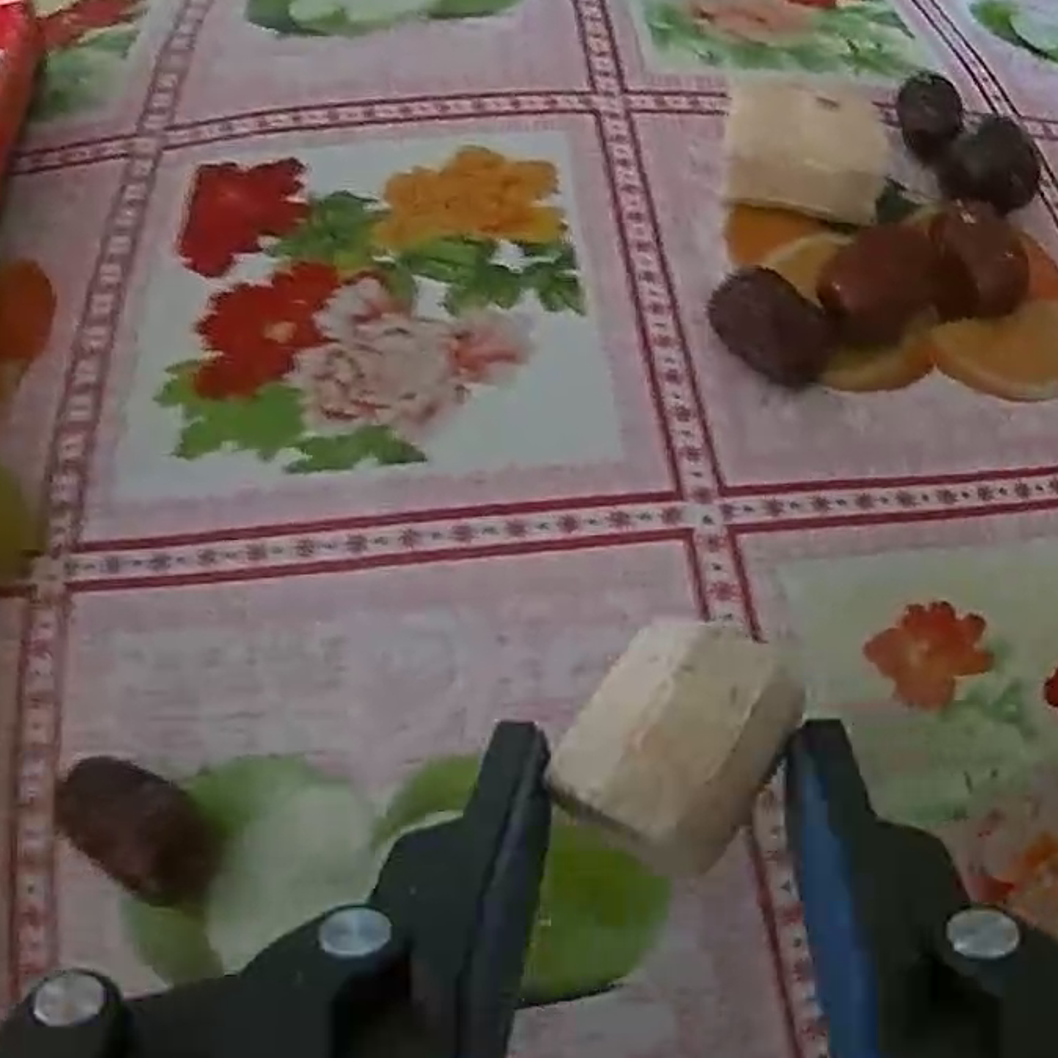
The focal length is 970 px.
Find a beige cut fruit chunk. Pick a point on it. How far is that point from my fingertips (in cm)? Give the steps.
Where the fingertips would meet: at (662, 750), depth ≈ 13.1 cm
Beige cut fruit chunk: at (689, 719), depth ≈ 10.8 cm
Ahead = object depth - fingertip depth = 10.8 - 13.1 = -2.3 cm
Right of the fingertips ≈ 0.3 cm
Down from the fingertips ≈ -1.0 cm
Total distance = sqrt(ahead^2 + right^2 + down^2) = sqrt((-2.3)^2 + 0.3^2 + (-1.0)^2) = 2.5 cm
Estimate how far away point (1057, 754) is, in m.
0.160
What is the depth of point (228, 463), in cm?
16.6
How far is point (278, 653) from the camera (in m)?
0.150
